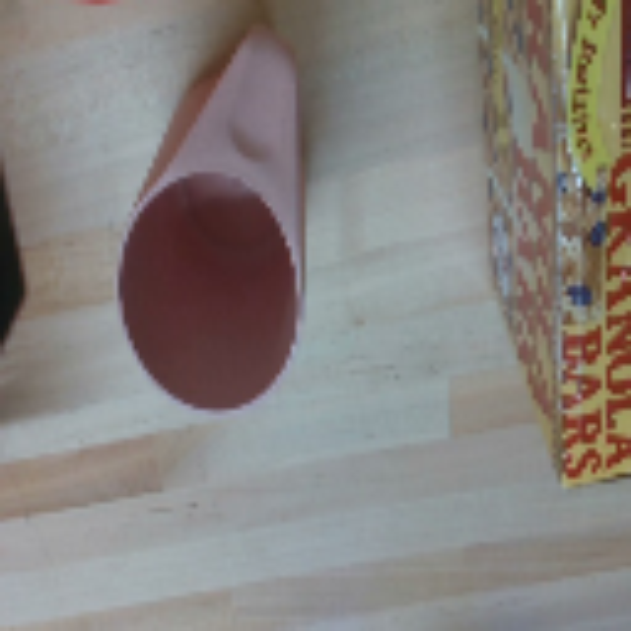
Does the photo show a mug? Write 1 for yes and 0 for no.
1
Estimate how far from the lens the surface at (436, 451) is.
16.0 in
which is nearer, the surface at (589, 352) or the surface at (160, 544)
the surface at (589, 352)
